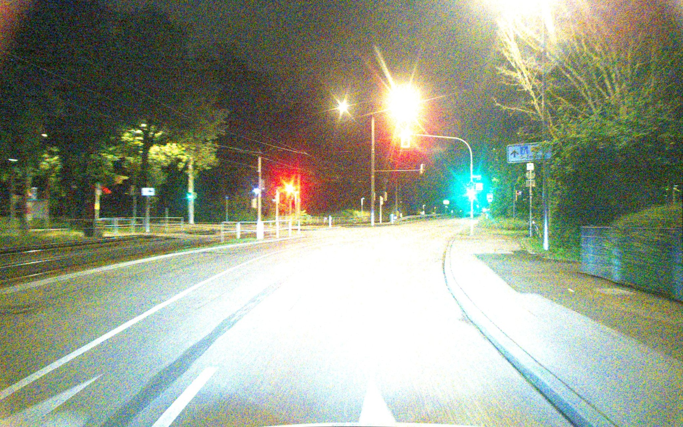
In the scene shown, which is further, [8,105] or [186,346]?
[8,105]

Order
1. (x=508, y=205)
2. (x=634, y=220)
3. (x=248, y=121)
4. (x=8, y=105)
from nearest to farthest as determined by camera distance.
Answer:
1. (x=634, y=220)
2. (x=8, y=105)
3. (x=508, y=205)
4. (x=248, y=121)

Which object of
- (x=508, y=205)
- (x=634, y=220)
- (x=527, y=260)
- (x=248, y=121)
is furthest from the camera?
(x=248, y=121)

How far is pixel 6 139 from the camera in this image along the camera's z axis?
911 inches

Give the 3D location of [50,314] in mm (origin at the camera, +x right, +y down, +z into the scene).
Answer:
(-4440, 1492, 8591)

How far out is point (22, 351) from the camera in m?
6.25

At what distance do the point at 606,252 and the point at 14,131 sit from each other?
81.4ft

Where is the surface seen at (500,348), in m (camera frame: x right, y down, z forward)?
(1.76, 1.52, 6.61)

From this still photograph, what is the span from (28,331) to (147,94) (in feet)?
129

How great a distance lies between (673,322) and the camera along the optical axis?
7.25 metres

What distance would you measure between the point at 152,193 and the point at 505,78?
84.8 ft

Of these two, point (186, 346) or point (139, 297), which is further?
point (139, 297)

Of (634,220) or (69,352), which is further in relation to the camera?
(634,220)

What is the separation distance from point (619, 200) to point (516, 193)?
1232 inches

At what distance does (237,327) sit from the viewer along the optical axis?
758 cm

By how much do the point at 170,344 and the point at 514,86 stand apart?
20906 millimetres

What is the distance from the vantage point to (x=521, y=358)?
5.92 metres

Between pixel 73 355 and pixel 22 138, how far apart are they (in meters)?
21.9

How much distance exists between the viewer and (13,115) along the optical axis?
959 inches

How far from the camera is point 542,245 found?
2124 cm

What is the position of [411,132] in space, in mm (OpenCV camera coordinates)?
(3912, -4529, 35098)

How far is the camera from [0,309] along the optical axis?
8.79 metres

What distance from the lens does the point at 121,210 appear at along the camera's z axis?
72.8m
